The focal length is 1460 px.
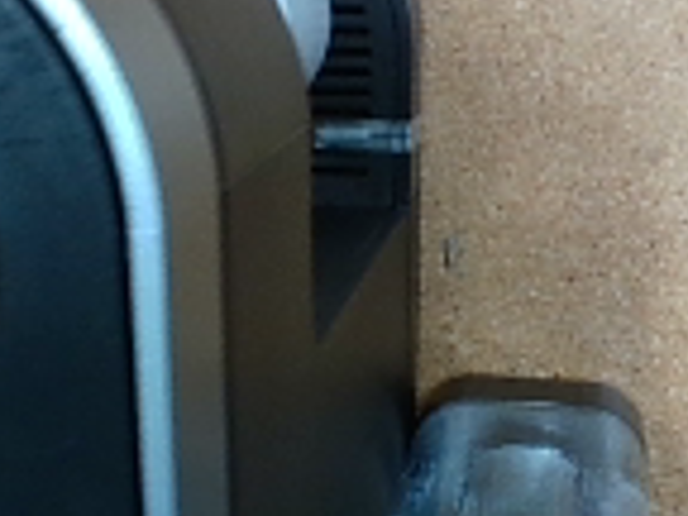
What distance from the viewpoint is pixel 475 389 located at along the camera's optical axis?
50.8 cm

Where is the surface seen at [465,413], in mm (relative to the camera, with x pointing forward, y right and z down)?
(489, 41, 52)

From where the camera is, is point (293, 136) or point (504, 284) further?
point (504, 284)

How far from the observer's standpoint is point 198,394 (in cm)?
22.1

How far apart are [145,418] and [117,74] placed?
49mm

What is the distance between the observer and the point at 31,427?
0.212m

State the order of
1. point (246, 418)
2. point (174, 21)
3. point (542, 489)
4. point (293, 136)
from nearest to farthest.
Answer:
1. point (174, 21)
2. point (246, 418)
3. point (293, 136)
4. point (542, 489)

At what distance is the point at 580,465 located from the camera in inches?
18.24

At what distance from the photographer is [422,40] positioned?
49.4cm

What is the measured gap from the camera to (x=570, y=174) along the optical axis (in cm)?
49.8

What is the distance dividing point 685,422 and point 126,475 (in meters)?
0.336

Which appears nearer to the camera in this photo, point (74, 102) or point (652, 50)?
point (74, 102)

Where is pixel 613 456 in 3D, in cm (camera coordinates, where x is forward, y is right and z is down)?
(47.2, 8.7, 6.4)

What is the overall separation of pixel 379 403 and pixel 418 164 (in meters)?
0.101

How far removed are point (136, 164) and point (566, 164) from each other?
1.033 feet

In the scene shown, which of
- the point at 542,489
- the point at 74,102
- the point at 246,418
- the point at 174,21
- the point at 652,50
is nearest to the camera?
the point at 74,102

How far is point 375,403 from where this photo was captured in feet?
1.346

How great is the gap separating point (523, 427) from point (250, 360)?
244 millimetres

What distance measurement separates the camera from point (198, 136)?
0.733 feet

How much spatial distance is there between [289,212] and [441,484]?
0.182 meters

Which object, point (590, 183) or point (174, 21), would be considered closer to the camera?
point (174, 21)

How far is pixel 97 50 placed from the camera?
0.198 metres

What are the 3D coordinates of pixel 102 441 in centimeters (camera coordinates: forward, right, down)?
(21.0, -3.5, 2.7)
